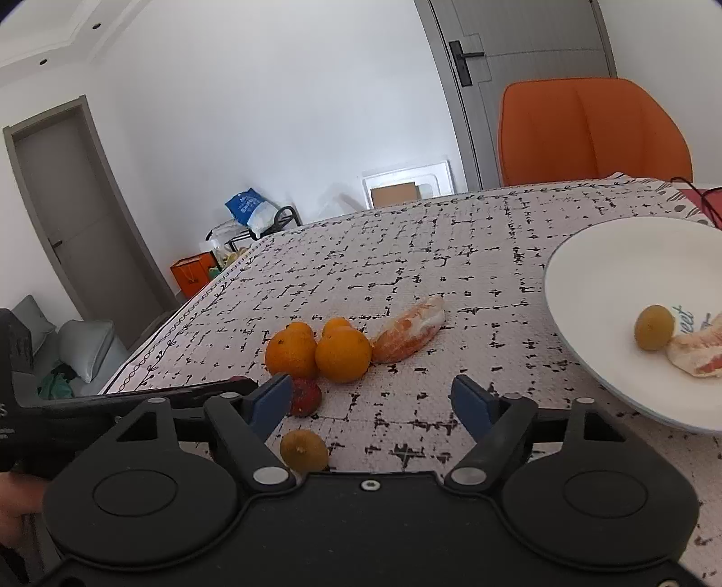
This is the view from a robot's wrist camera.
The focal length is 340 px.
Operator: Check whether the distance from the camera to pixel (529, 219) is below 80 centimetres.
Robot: Yes
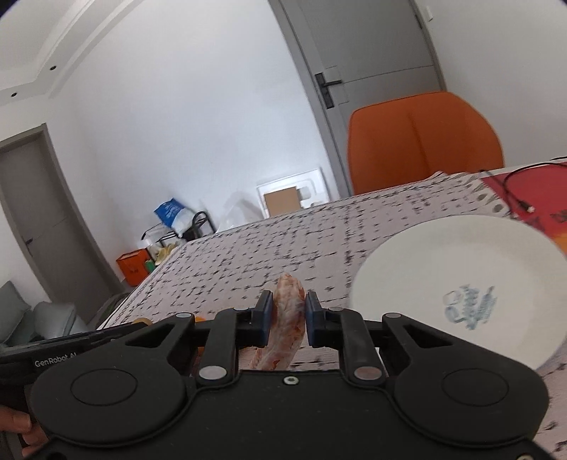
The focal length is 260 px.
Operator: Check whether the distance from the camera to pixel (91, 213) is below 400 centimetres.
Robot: Yes
